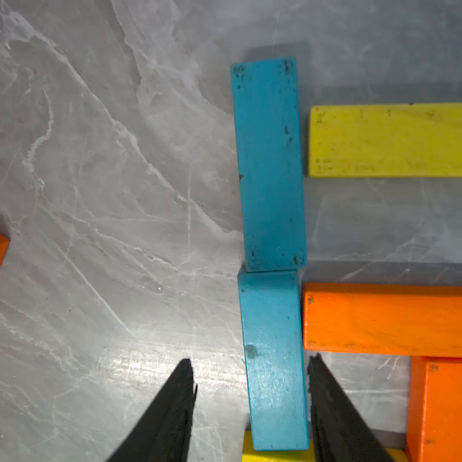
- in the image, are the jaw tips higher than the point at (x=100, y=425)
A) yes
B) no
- A)
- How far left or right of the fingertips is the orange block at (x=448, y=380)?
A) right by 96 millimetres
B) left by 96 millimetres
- A)
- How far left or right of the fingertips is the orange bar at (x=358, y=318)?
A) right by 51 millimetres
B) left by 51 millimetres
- A)
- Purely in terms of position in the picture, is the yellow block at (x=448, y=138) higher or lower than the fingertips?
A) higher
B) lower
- A)
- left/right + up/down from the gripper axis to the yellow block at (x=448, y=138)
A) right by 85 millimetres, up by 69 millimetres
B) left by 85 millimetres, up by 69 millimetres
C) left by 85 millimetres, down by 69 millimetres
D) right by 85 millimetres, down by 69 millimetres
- A)
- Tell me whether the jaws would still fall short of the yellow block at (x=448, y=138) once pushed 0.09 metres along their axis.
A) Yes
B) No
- B)
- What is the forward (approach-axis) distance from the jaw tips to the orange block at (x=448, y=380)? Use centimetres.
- 2.0 centimetres
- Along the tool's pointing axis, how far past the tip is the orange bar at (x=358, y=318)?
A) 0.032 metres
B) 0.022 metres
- A)
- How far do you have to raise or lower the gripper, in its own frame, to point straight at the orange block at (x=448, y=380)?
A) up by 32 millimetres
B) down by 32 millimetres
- B)
